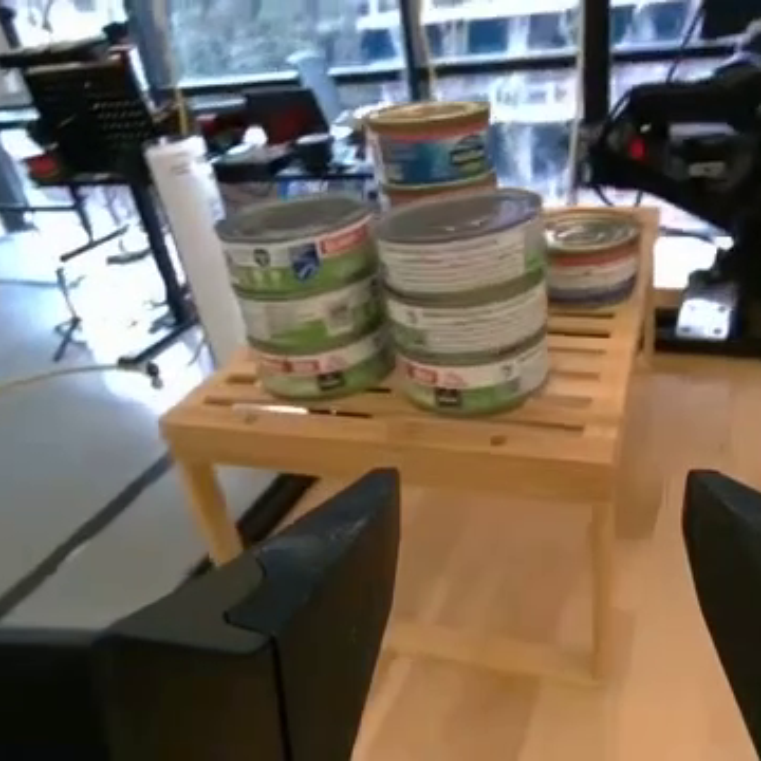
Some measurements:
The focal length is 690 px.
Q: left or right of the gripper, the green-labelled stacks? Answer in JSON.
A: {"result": "left"}
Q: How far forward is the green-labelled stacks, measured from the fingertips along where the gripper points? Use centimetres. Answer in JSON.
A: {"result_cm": 25}
